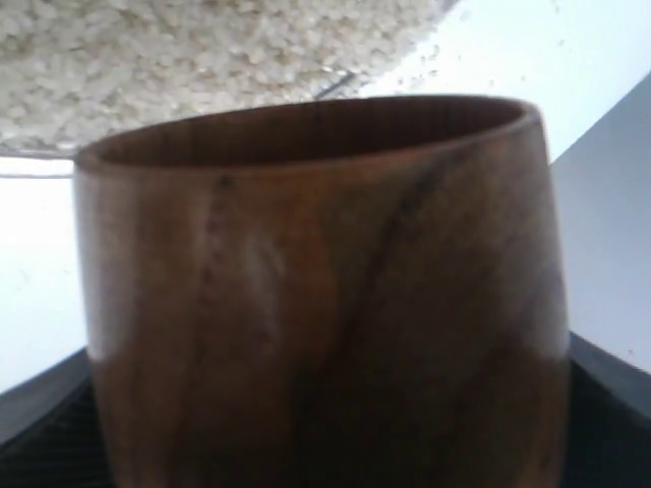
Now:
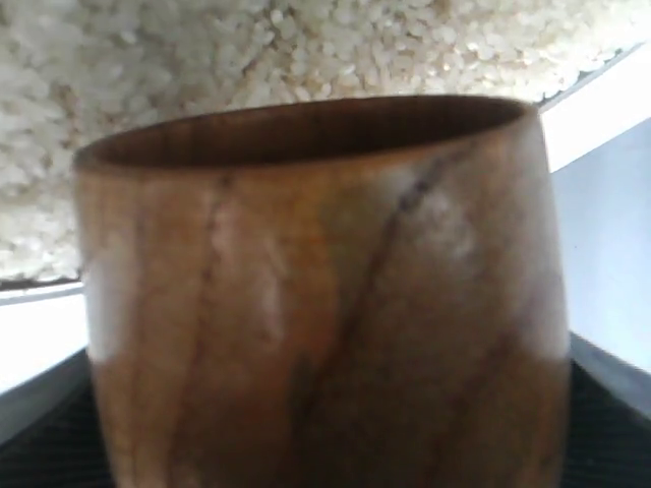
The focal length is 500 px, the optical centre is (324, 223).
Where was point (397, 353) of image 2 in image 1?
moved
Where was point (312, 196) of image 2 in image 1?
moved
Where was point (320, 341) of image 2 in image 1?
moved
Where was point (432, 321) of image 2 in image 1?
moved
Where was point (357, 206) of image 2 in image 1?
moved
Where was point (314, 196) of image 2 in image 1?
moved
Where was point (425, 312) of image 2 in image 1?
moved
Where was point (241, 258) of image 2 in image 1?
moved
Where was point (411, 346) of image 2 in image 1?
moved
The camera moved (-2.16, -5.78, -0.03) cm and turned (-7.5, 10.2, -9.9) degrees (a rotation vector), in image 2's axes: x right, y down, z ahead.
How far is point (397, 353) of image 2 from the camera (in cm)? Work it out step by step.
In image 1: it moved, so can't triangulate
Depth: about 6.2 cm
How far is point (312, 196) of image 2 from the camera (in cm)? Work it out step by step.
In image 1: it moved, so can't triangulate
Depth: about 5.7 cm
